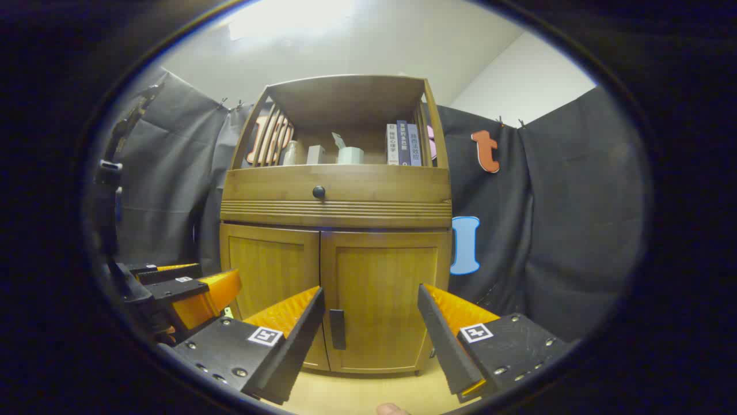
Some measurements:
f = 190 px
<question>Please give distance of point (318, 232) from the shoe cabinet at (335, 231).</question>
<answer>about 0.038 meters</answer>
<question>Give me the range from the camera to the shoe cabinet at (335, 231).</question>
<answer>about 0.386 meters</answer>
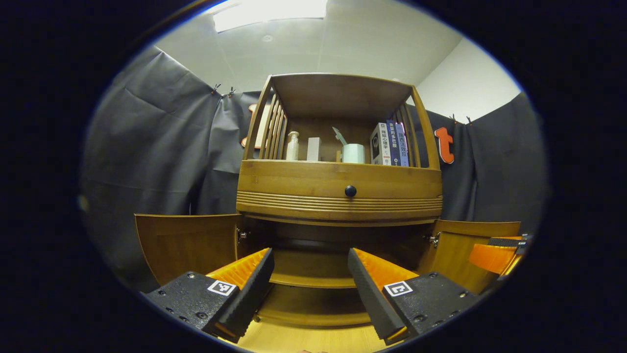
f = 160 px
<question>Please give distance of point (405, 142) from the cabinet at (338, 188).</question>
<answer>about 0.372 meters</answer>
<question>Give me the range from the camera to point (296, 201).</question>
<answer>about 0.351 meters</answer>
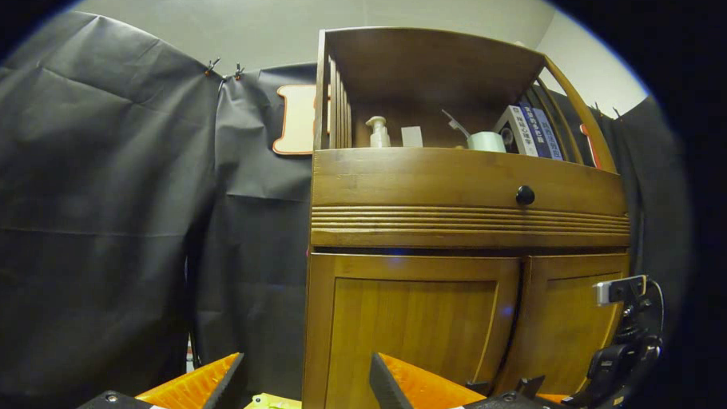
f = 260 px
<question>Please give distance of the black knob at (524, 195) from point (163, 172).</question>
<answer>about 0.672 meters</answer>
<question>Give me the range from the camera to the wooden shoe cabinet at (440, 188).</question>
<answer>about 0.301 meters</answer>
